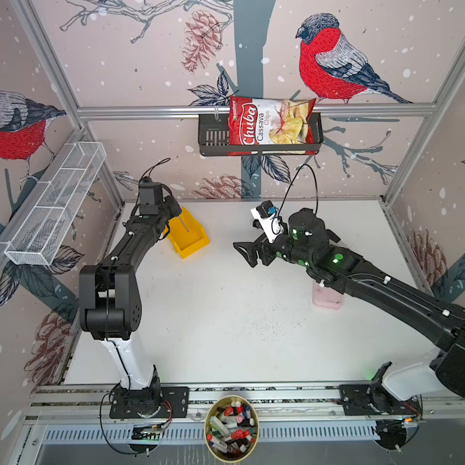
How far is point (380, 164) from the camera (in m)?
1.154
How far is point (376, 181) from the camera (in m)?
1.212
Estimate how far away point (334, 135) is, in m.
1.048
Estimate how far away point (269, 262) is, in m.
0.672
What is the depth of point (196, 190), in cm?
123.9
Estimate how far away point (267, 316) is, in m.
0.902
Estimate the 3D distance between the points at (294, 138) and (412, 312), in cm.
60.9
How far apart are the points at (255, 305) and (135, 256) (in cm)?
43.1
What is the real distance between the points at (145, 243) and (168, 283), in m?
0.373
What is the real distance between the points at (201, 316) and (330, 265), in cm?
51.7
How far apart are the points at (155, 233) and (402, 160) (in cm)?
98.9
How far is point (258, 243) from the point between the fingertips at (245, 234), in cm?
9.7
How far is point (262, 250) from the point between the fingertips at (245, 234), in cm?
11.1
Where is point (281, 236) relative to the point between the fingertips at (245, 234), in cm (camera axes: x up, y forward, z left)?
-0.2, -8.5, -8.2
